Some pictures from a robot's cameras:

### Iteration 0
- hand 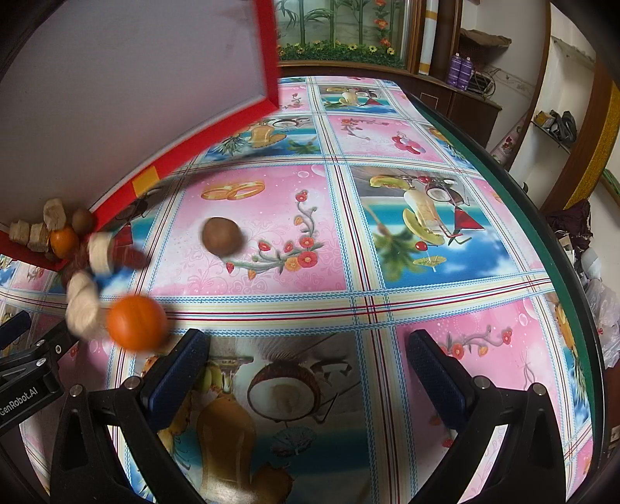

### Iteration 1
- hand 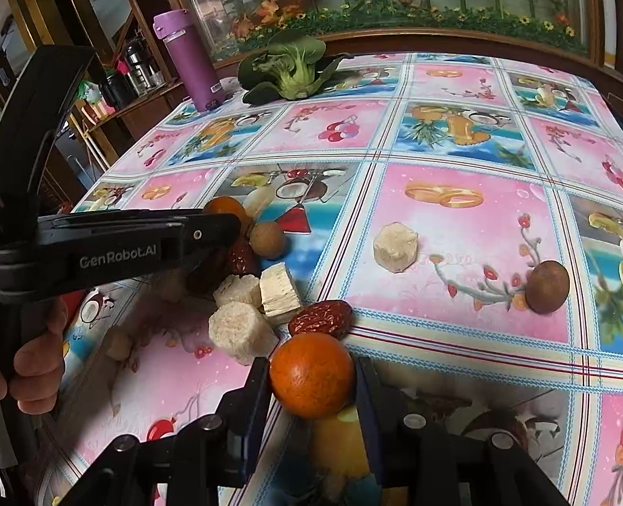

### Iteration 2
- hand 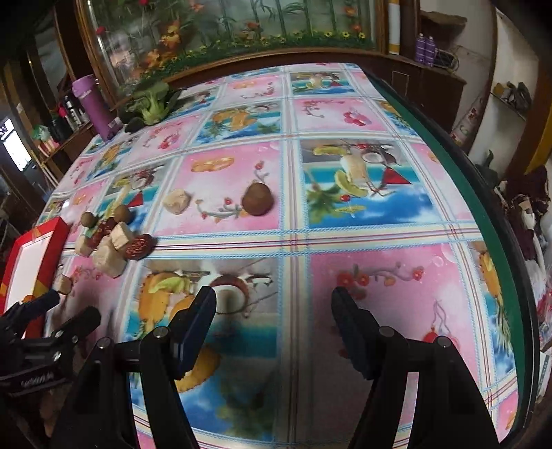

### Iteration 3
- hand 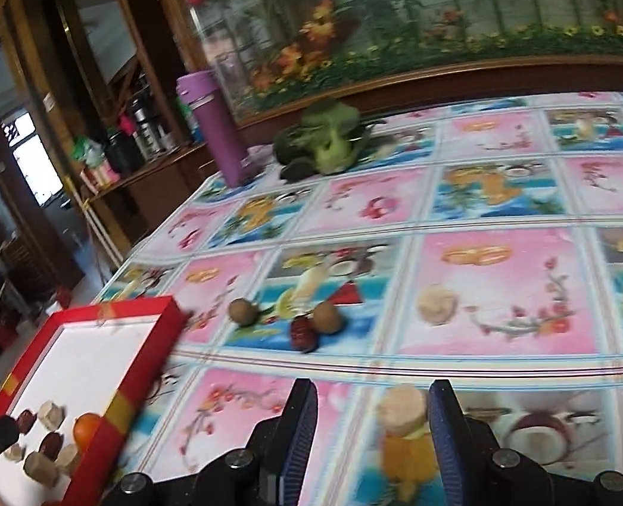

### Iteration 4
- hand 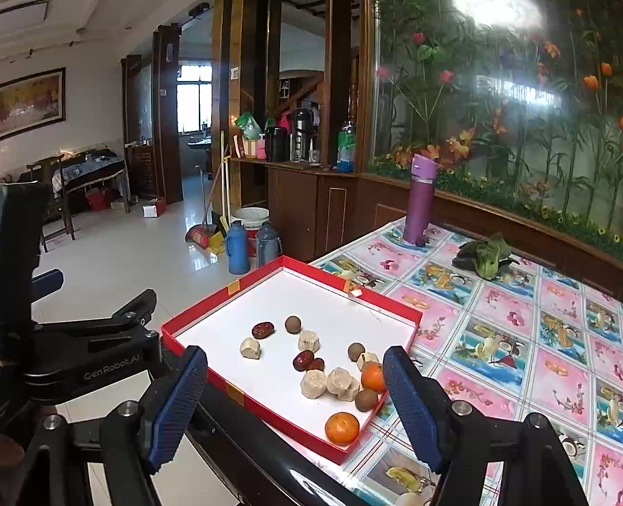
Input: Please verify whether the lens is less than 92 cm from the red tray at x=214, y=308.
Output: Yes.
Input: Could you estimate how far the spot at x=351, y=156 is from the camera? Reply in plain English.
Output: As far as I can tell, the spot at x=351, y=156 is 163.4 cm from the camera.
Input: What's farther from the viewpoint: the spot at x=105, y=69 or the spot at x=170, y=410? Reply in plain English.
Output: Depth comparison of the spot at x=105, y=69 and the spot at x=170, y=410: the farther is the spot at x=105, y=69.
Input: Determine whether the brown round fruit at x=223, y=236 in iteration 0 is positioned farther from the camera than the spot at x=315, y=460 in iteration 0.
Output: Yes.
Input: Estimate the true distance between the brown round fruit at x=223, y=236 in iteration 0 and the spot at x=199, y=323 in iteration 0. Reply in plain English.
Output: Between the brown round fruit at x=223, y=236 in iteration 0 and the spot at x=199, y=323 in iteration 0, the distance is 5.4 cm.
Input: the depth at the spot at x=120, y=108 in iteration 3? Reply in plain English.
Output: The range from the camera to the spot at x=120, y=108 in iteration 3 is 187.4 cm.
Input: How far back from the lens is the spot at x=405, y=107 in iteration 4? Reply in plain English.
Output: The camera is separated from the spot at x=405, y=107 in iteration 4 by 142.4 cm.
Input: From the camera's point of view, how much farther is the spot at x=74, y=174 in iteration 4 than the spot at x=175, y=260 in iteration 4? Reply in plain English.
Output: Relative to the camera, the spot at x=74, y=174 in iteration 4 is deeper than the spot at x=175, y=260 in iteration 4 by 36.6 cm.
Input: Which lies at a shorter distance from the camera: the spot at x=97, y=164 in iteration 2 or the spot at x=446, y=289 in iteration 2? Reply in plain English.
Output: Of the spot at x=97, y=164 in iteration 2 and the spot at x=446, y=289 in iteration 2, the shallower in depth is the spot at x=446, y=289 in iteration 2.
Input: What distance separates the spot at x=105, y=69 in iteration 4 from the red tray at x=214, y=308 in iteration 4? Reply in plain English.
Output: Straight-line distance, the spot at x=105, y=69 in iteration 4 to the red tray at x=214, y=308 in iteration 4: 519.2 cm.
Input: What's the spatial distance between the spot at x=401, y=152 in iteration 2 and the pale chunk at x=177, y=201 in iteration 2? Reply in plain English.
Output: Straight-line distance, the spot at x=401, y=152 in iteration 2 to the pale chunk at x=177, y=201 in iteration 2: 25.1 cm.
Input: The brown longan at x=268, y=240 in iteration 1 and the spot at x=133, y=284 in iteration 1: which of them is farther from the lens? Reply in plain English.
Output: Between the brown longan at x=268, y=240 in iteration 1 and the spot at x=133, y=284 in iteration 1, the one lying at greater depth is the spot at x=133, y=284 in iteration 1.
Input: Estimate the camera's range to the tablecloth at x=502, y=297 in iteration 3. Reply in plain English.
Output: Measured from the camera, the tablecloth at x=502, y=297 in iteration 3 is 21.6 cm away.
